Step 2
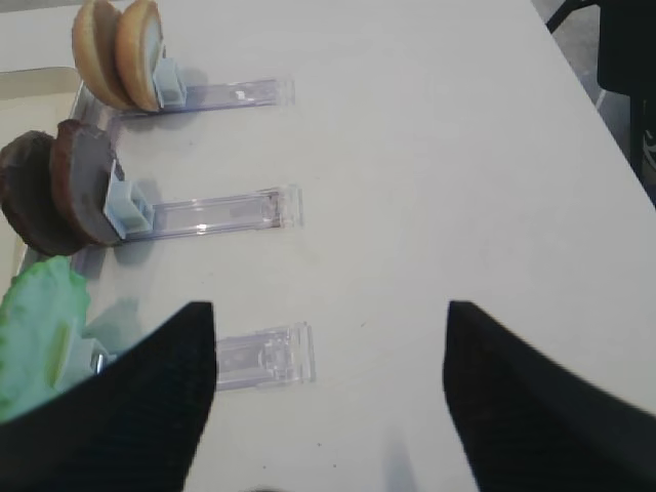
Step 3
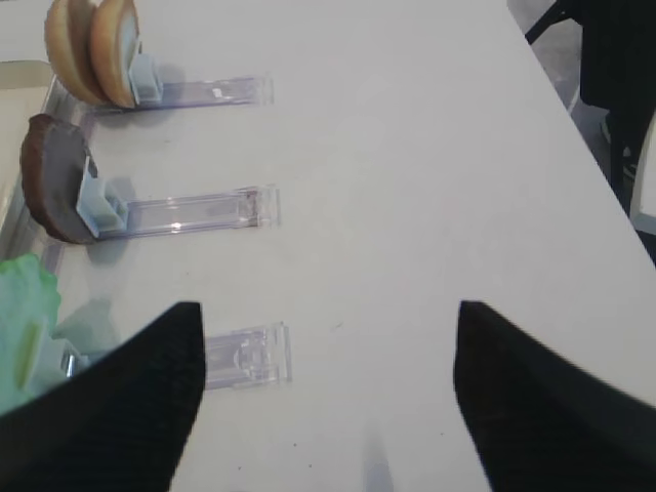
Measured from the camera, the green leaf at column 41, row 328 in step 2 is 270 millimeters away.
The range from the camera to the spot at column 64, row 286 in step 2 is 300 millimeters.
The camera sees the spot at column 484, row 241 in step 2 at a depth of 378 millimeters.
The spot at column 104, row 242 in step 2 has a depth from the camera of 357 millimeters.
